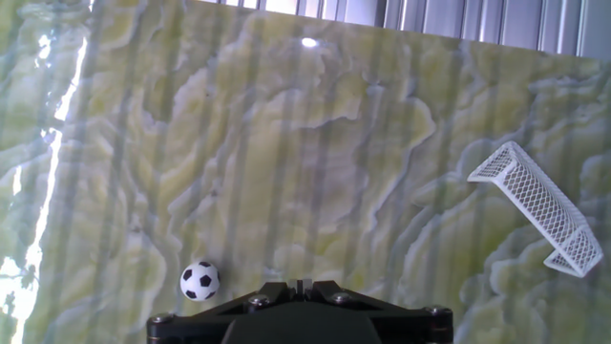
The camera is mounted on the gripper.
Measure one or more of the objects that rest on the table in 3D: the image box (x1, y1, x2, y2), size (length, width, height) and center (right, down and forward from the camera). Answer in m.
- white toy soccer goal: [468, 141, 603, 277]; [0.123, 0.058, 0.064]; [0.212, 0.031, 0.391] m

